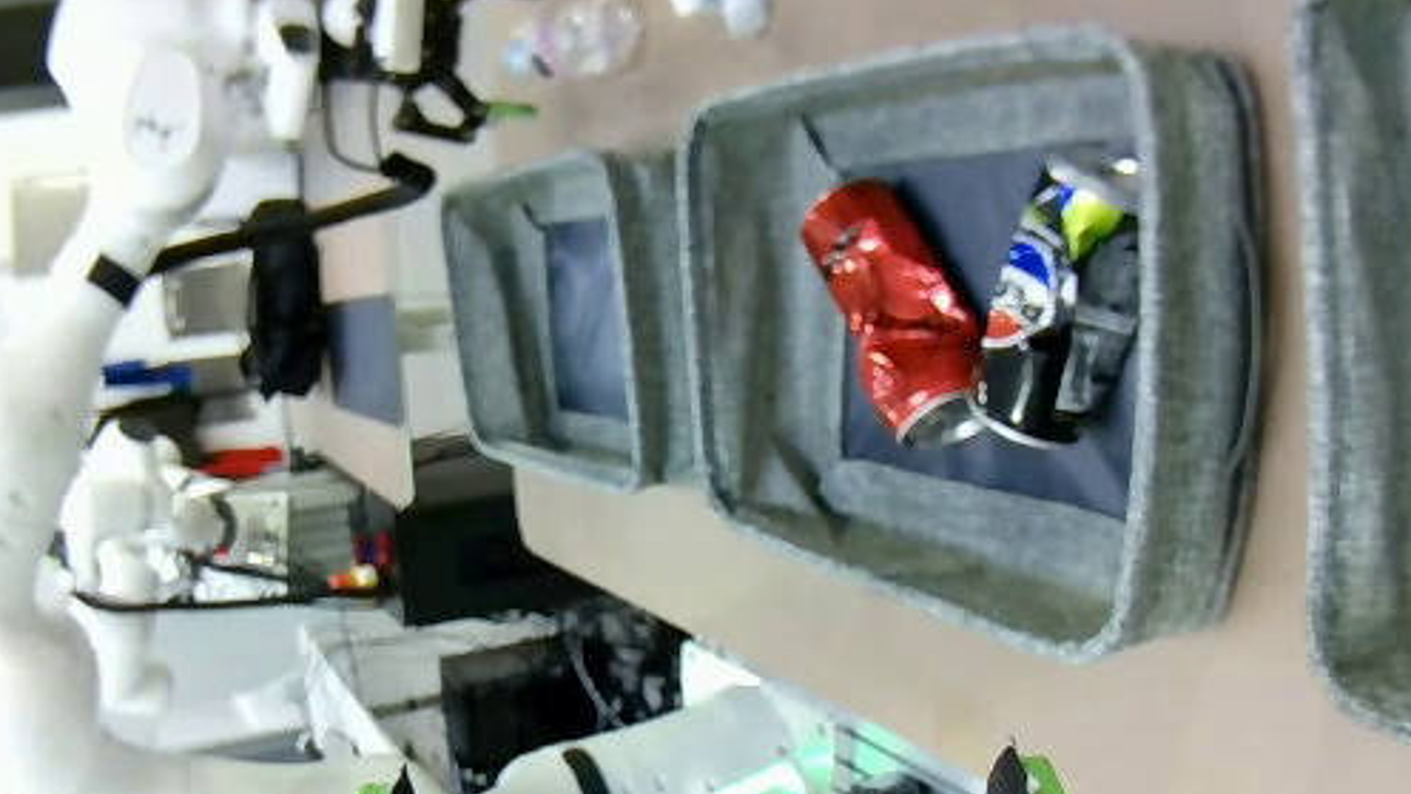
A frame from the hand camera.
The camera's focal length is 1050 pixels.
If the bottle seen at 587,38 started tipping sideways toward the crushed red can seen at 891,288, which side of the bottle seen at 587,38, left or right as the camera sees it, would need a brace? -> right
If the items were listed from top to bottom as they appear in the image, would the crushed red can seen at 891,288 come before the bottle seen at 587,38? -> no
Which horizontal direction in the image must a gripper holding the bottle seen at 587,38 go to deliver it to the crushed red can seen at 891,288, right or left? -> right
